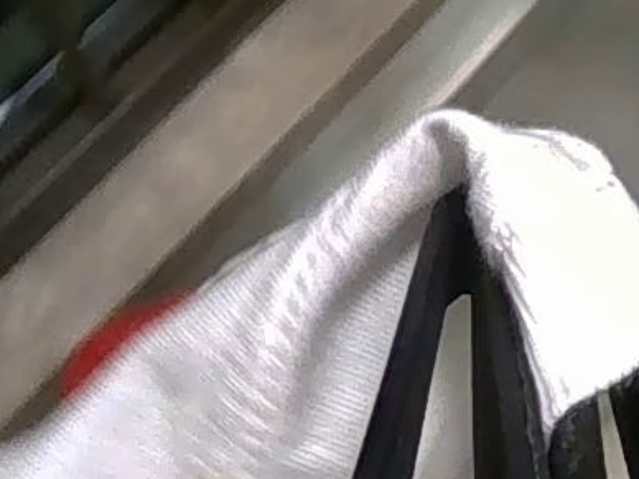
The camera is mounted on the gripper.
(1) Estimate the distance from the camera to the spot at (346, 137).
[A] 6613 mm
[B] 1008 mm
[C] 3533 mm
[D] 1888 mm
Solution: [B]
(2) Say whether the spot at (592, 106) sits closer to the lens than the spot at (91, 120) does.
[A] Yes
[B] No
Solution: [B]
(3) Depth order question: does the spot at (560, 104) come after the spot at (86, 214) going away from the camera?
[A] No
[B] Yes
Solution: [B]
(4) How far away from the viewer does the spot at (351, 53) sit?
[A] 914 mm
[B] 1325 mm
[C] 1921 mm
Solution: [A]
